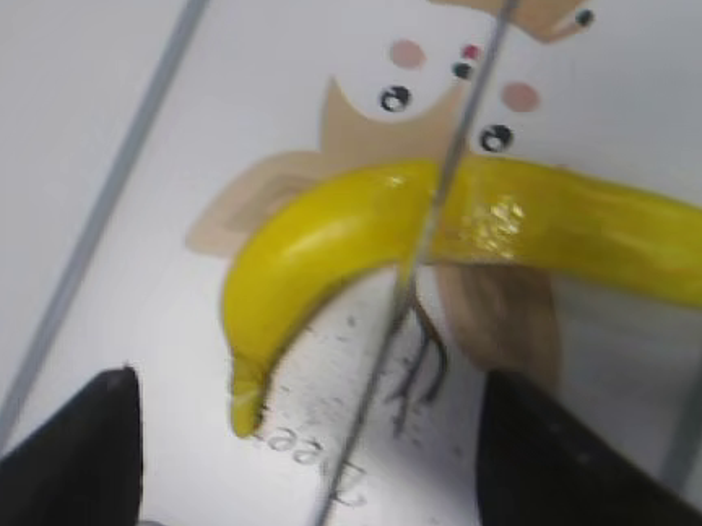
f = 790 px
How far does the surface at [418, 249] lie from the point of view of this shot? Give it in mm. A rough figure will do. 257 mm.
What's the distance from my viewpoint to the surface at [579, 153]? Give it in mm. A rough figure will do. 281 mm.
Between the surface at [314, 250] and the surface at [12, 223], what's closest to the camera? The surface at [314, 250].
